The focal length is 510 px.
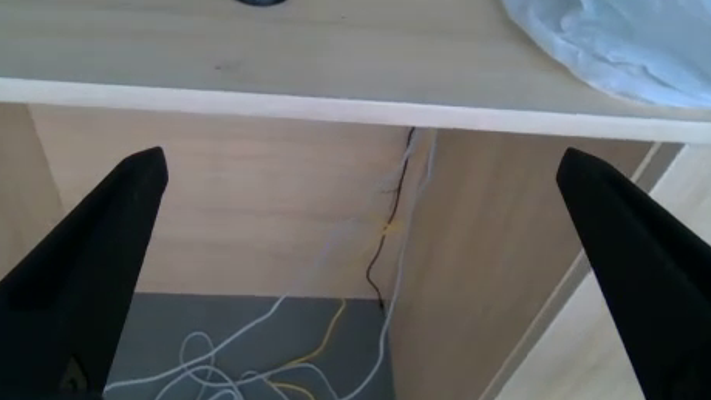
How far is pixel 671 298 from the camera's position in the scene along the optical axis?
92 millimetres

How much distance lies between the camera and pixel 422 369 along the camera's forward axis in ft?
3.087

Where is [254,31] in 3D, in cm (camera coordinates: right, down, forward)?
(-7.6, -12.6, 37.4)

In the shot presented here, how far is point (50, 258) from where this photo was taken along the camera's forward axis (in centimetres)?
8.4

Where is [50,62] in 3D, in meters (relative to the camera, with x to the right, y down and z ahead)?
(-0.194, -0.088, 0.311)

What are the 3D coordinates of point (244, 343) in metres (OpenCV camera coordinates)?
(-0.248, 0.322, 1.143)

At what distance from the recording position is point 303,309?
120.9 centimetres

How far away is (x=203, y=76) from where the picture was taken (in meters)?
0.322

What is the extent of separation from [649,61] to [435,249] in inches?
21.98

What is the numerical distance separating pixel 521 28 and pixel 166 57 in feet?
0.913

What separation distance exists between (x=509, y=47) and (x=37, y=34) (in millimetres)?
347

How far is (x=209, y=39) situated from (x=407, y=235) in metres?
0.746

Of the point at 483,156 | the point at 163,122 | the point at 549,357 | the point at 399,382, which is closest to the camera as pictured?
the point at 549,357

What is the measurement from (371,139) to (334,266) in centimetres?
36.8

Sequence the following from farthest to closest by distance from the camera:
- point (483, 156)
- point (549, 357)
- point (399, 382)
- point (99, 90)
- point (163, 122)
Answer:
1. point (399, 382)
2. point (163, 122)
3. point (483, 156)
4. point (549, 357)
5. point (99, 90)

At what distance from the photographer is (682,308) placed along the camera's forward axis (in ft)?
0.294

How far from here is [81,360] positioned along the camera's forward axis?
0.082m

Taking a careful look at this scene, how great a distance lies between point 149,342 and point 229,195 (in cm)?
41.1

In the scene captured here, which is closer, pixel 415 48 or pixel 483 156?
pixel 415 48

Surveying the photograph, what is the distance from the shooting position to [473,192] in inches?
28.84

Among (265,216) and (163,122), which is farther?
(265,216)

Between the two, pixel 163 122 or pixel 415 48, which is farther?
pixel 163 122

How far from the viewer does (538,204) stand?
56.3 cm
